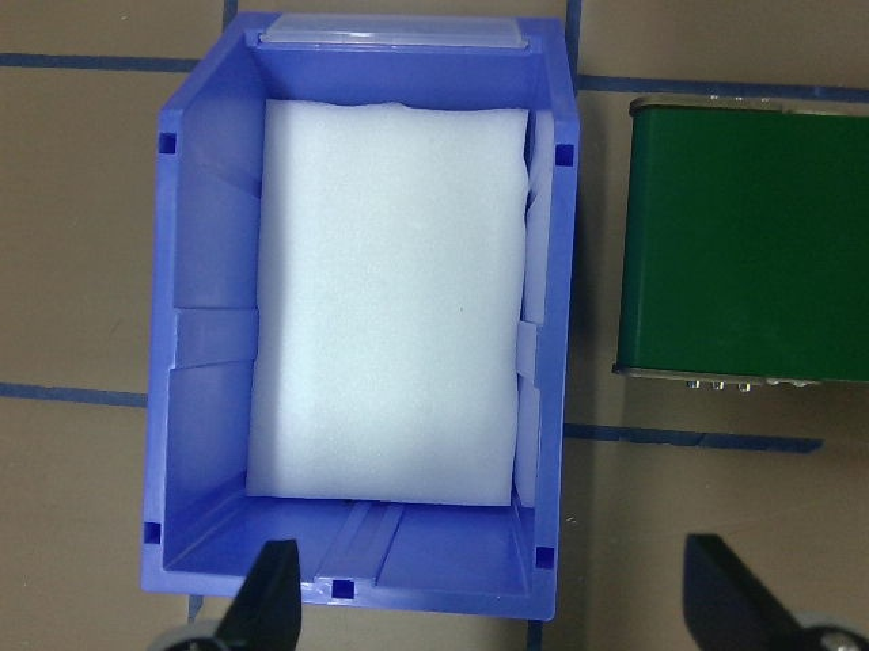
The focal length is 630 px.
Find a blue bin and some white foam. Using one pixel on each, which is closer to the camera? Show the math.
Blue bin: at (375, 555), depth ≈ 32.9 cm
White foam: at (394, 227), depth ≈ 39.3 cm
Depths: 32.9 < 39.3
Closer to the camera: blue bin
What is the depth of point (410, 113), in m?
0.393
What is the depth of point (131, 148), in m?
0.438
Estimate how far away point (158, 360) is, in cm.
29.8
